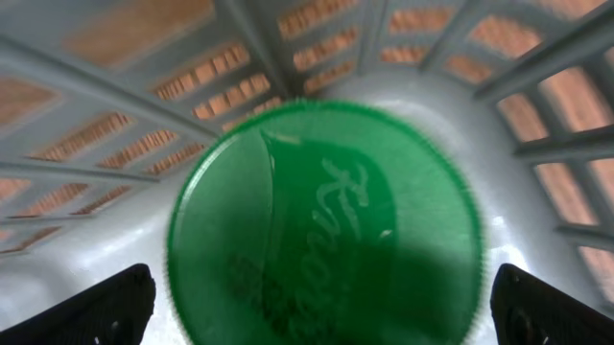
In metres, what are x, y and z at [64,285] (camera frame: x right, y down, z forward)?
(-0.125, 0.057, 0.158)

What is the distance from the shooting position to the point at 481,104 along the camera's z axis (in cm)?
13.4

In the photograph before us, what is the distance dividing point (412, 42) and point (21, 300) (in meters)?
0.224

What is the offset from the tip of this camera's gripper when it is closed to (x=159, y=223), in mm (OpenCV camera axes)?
(-73, -9, 59)

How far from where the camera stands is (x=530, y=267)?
0.461 feet

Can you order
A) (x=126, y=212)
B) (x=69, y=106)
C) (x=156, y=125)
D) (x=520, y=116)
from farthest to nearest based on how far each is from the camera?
(x=126, y=212) → (x=520, y=116) → (x=156, y=125) → (x=69, y=106)

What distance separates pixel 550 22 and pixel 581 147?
0.043 metres

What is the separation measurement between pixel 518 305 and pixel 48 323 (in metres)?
0.095

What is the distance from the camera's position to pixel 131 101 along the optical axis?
0.266 ft

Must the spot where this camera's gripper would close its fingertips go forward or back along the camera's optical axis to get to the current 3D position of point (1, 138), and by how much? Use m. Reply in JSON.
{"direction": "back", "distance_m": 0.024}

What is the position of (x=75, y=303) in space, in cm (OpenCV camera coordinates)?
(-4.9, 2.7, 6.5)

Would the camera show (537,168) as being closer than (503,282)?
No

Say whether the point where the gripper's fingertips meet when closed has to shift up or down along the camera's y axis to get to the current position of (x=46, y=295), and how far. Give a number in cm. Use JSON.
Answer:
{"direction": "down", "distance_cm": 2.9}

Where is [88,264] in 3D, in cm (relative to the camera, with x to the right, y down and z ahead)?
(-11.2, 4.6, 15.7)

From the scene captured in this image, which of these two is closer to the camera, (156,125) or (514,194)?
(156,125)

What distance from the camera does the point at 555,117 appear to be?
0.350 feet

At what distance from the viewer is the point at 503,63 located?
4.29 inches

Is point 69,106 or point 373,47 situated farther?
point 373,47

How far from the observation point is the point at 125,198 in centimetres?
14.3

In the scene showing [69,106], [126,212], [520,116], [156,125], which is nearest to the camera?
[69,106]

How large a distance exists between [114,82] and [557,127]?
0.138 m

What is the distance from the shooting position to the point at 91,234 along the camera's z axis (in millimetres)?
153

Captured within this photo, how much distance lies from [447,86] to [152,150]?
0.125 metres

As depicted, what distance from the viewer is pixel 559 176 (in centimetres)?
12.1

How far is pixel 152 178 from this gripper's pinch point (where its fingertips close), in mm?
85

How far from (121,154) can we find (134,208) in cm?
5.4

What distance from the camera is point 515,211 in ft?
0.458
